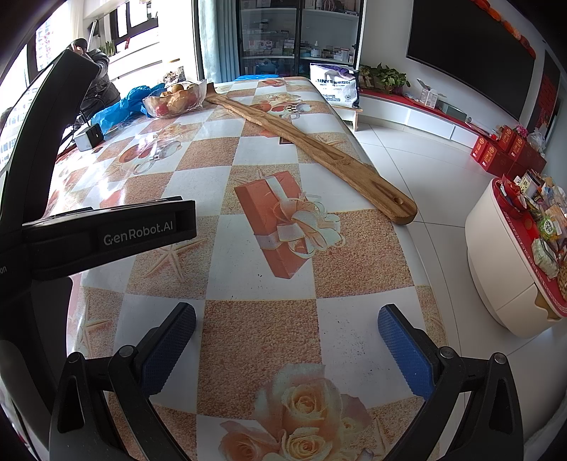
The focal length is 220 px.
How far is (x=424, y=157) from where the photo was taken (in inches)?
51.66

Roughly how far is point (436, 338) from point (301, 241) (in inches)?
4.18

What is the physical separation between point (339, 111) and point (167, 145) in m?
1.48

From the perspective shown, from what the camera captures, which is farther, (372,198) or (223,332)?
(372,198)

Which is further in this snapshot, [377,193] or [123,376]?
[377,193]

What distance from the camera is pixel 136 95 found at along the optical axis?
30.6 cm

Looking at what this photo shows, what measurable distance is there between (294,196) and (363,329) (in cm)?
10.9

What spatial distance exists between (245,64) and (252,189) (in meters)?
1.75

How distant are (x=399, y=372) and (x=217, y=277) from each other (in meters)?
0.12

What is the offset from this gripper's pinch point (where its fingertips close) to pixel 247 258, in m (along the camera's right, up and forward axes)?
(-0.025, 0.027, 0.006)

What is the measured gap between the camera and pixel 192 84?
318mm

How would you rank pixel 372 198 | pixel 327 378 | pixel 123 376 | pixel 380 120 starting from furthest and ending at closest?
pixel 380 120 > pixel 372 198 > pixel 327 378 > pixel 123 376

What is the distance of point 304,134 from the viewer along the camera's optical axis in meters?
0.21

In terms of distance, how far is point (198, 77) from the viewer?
1067 mm

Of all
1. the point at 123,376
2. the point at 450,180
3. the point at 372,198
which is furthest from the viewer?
the point at 450,180

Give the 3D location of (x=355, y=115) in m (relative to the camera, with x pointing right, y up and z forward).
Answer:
(0.502, 0.907, 1.323)

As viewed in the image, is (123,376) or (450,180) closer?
(123,376)

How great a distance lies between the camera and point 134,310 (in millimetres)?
109

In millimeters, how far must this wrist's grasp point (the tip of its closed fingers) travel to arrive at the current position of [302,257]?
29

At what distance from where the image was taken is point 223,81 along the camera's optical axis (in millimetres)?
1158

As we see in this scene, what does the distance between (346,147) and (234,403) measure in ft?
0.78

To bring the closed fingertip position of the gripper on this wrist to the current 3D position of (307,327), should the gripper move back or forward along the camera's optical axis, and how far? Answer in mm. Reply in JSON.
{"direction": "back", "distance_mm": 20}

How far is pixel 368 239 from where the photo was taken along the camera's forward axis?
0.14 m

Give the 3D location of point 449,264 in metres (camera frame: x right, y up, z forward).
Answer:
(0.725, -0.099, 0.771)

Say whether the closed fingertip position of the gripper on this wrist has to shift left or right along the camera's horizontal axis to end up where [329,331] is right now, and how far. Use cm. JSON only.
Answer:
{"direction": "right", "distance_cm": 2.2}

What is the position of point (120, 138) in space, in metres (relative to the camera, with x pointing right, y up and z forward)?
(-0.291, 0.182, 0.270)

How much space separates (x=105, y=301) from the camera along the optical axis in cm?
10.9
